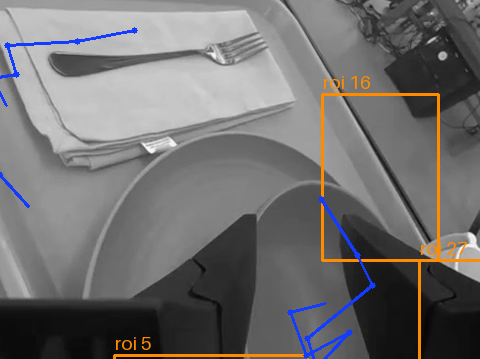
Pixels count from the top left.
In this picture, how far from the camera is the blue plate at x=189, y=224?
Around 9.7 in.
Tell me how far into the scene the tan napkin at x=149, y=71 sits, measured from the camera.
Roughly 11.1 in.
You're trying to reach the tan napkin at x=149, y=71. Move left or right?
Should be left.
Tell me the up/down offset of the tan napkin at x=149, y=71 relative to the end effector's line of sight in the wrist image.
Should be 1.1 in up.
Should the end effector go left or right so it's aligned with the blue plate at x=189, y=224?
Left, judging by the image.
